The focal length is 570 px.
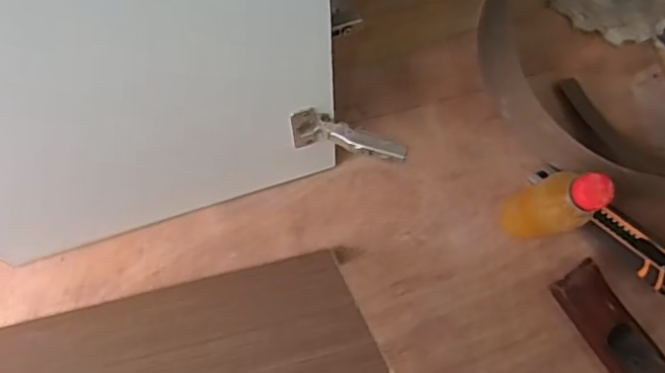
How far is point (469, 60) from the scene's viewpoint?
2.210 ft

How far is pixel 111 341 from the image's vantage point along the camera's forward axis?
0.49 m

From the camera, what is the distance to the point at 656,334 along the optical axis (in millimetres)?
615

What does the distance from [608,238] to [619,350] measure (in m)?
0.12

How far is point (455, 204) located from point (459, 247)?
47 millimetres

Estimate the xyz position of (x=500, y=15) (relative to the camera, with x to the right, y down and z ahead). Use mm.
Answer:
(176, -180, 605)

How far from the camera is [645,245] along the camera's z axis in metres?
0.60

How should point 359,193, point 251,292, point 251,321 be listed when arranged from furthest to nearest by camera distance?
1. point 359,193
2. point 251,292
3. point 251,321

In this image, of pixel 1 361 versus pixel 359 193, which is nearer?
pixel 1 361

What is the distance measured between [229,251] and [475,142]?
298 mm

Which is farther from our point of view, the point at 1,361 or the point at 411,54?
the point at 411,54

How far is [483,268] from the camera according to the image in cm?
62.2

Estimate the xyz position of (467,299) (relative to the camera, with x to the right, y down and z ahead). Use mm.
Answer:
(145, 121, 615)

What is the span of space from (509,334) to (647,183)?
0.677 feet

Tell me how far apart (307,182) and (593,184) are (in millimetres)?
290

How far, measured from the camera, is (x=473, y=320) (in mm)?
611

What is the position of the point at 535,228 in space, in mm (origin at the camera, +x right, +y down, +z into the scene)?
(189, 39, 535)

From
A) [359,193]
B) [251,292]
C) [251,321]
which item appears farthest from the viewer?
[359,193]

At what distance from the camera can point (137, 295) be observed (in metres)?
0.58

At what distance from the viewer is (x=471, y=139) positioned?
649 mm

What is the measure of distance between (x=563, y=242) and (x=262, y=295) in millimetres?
336

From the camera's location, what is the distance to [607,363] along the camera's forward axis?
0.59 metres
